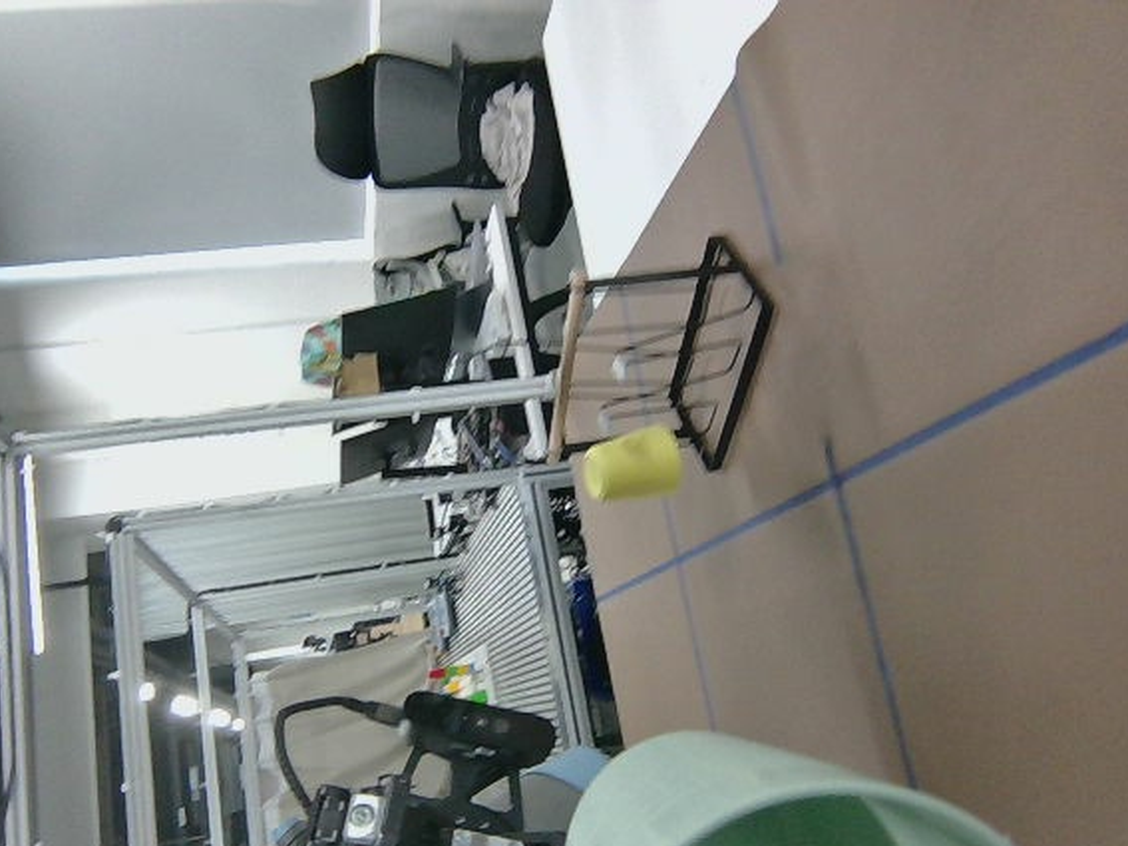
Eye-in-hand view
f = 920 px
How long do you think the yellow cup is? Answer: Best guess, 10.1 centimeters.
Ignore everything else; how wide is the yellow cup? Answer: 6.4 centimeters or so.
